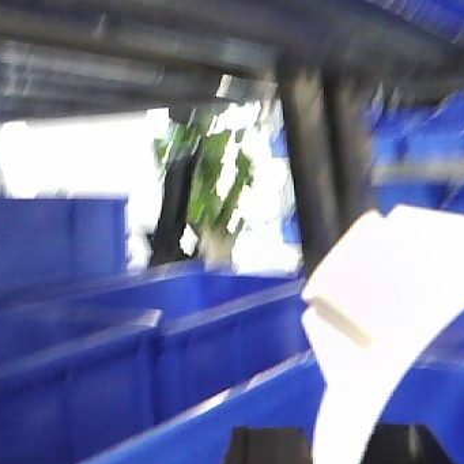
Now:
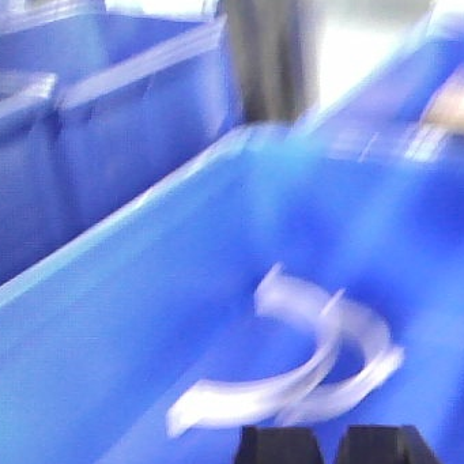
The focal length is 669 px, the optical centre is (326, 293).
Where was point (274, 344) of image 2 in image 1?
out of view
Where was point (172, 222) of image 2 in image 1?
[250, 418]
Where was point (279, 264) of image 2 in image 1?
out of view
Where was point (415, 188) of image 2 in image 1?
out of view
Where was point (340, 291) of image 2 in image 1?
out of view
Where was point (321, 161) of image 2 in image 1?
hidden
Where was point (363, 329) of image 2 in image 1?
out of view
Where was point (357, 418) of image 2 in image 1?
out of view
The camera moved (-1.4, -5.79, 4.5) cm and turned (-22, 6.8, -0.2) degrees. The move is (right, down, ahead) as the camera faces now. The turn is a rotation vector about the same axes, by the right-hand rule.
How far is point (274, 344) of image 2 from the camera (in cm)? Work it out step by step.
In image 1: out of view, so can't triangulate
Depth by eye: about 57.3 cm
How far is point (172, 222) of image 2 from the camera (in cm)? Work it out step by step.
In image 1: (250, 418)
Lens distortion: small
With the camera's turn undone = (250, 418) rotated by (22, -6.8, 0.2) degrees = (167, 157)
Shift in y = 157 - 222 = -65 px
Pixels from centre = 157 - 293 = -136 px
Depth = (focal length * move down - pixels from centre * move ahead) / shift = (669 * (-5.79) - (-136) * 4.5) / (-65) = (-3873.51 - (-612)) / (-65) = -3261.51 / (-65) = 50.2 cm
